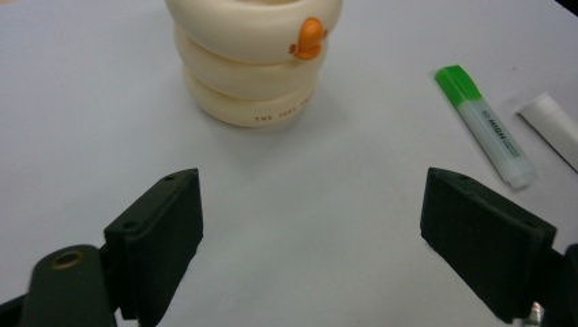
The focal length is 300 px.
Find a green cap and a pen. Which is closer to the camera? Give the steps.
Green cap: at (451, 78), depth ≈ 26.5 cm
Pen: at (514, 166), depth ≈ 22.9 cm
Comparison: 22.9 < 26.5
Answer: pen
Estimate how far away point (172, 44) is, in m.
0.255
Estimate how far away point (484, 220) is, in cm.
7.3
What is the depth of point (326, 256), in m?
0.192
